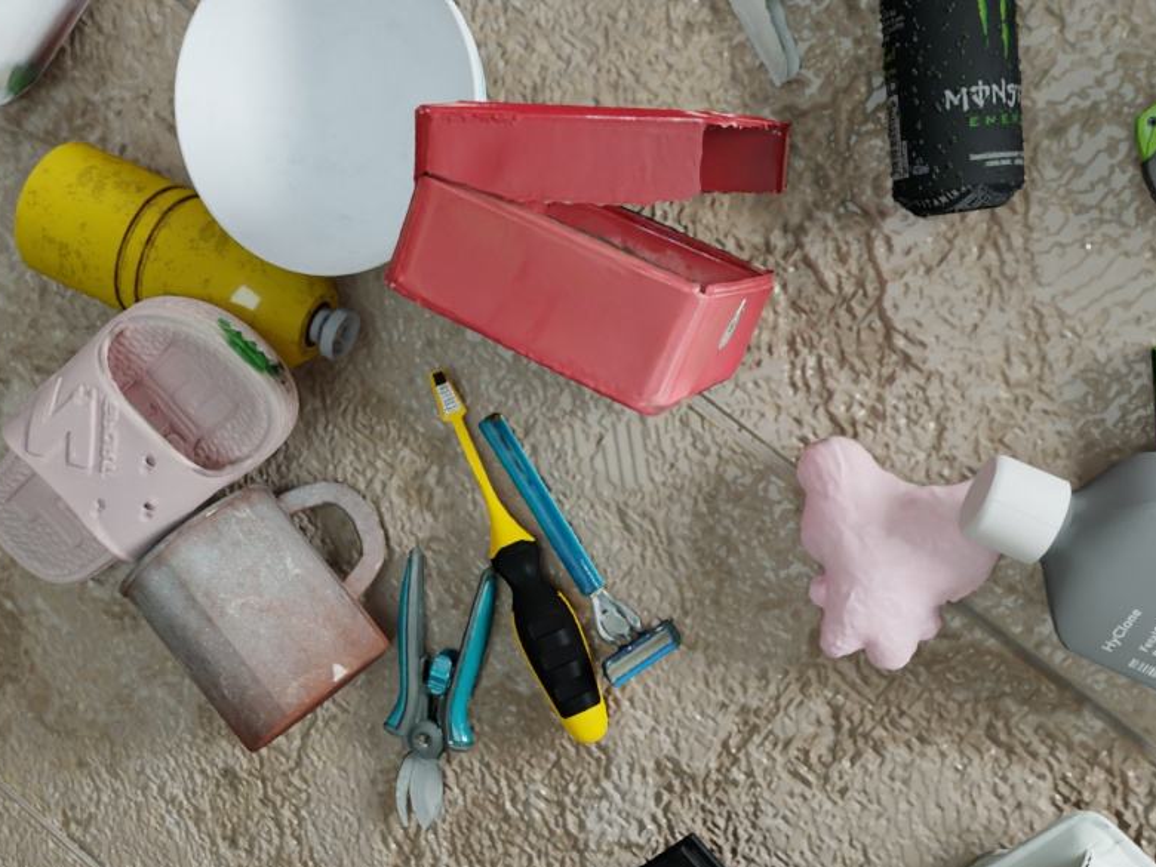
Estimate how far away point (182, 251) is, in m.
0.624
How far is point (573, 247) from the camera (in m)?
0.499
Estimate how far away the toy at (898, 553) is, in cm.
59.5
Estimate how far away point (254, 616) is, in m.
0.631
